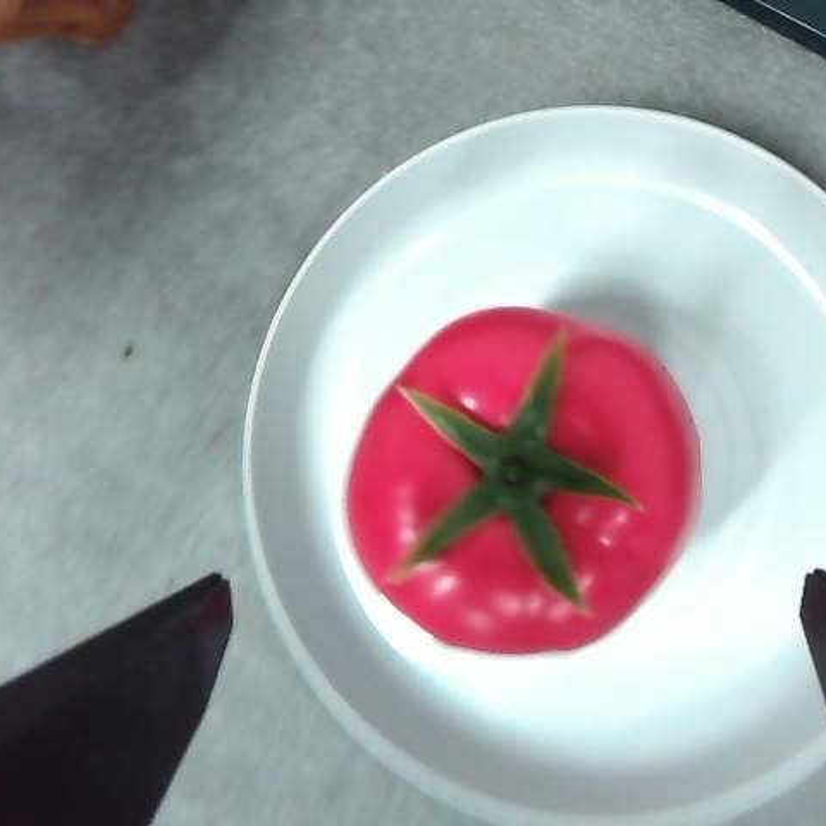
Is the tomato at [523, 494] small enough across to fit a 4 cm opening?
no

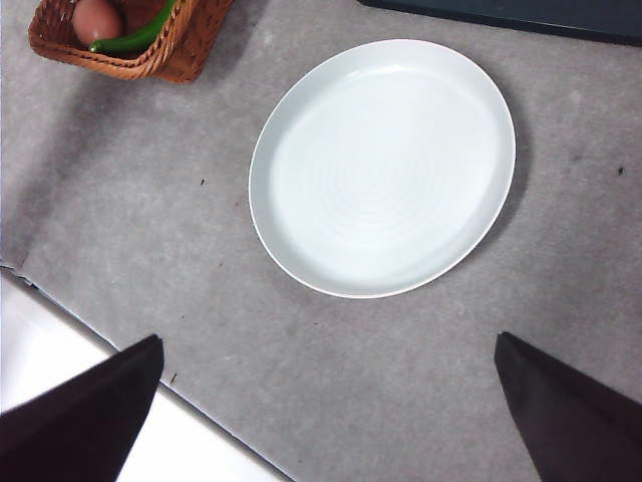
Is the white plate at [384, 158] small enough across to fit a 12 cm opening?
no

